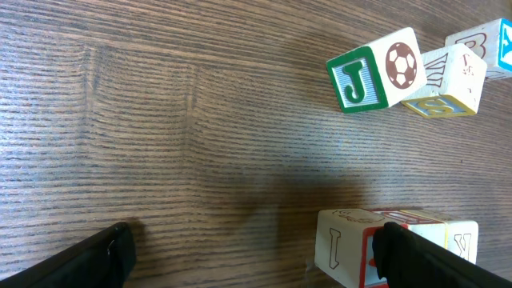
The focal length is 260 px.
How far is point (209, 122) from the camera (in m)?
0.11
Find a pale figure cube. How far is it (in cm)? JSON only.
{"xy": [378, 72], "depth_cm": 11.2}
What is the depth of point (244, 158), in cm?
11.8
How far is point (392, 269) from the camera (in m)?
0.09
